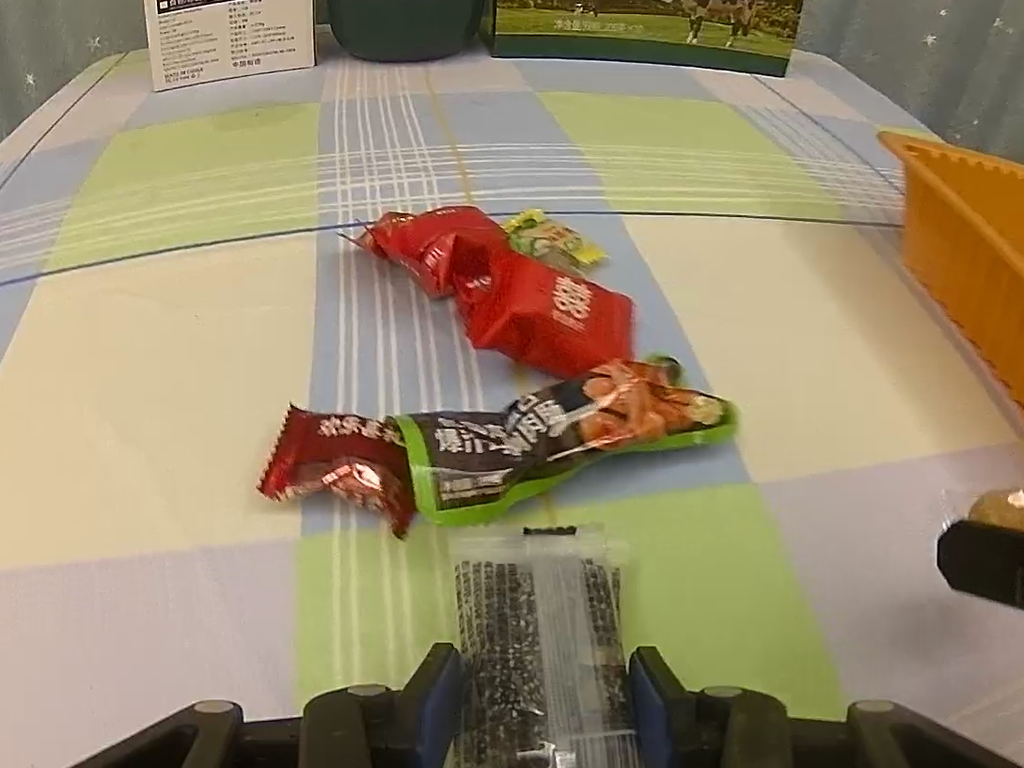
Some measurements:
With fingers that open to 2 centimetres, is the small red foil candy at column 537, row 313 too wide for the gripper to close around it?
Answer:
yes
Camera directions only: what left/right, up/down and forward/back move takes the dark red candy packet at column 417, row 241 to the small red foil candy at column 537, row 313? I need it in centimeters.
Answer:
right 4.7 centimetres, then down 3.7 centimetres, then back 2.5 centimetres
